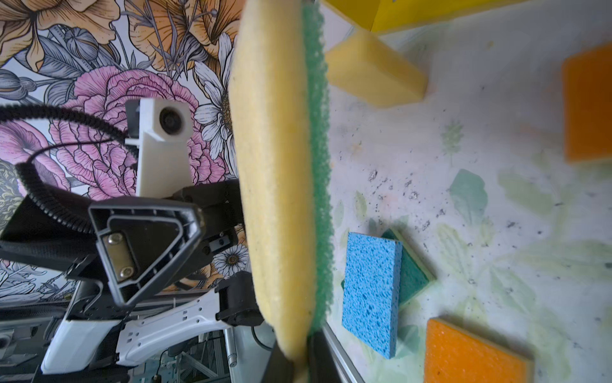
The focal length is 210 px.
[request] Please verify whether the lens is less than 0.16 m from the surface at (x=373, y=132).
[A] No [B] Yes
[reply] A
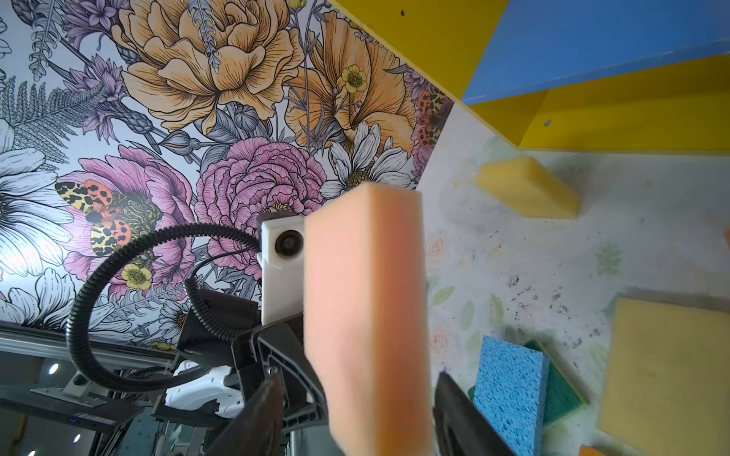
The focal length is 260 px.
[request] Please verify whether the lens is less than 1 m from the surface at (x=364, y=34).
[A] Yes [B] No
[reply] A
